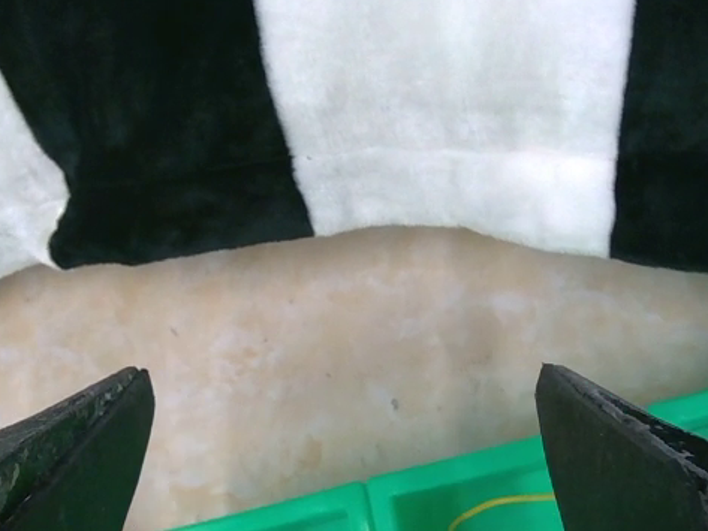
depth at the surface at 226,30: 27 centimetres
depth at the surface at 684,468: 9 centimetres
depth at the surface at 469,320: 37 centimetres
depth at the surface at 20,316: 47 centimetres
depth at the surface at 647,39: 24 centimetres
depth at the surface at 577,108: 26 centimetres
